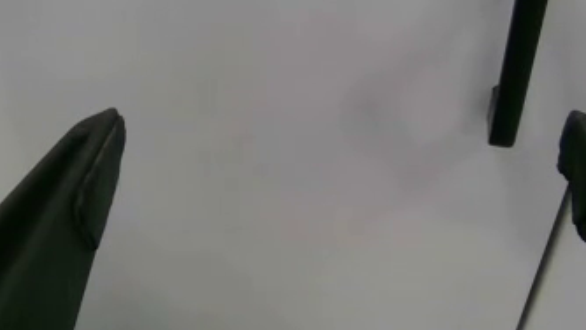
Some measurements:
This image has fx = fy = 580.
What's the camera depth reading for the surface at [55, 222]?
9.0 centimetres.
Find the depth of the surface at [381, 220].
33.1 centimetres.
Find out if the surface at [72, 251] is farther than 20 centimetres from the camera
No.
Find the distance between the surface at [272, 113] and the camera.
30.4 centimetres.
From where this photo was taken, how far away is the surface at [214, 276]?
41.2 centimetres.
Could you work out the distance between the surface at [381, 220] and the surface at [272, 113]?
8.9 centimetres.
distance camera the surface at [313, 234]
35.5 centimetres.
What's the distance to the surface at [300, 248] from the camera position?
36.7 centimetres.
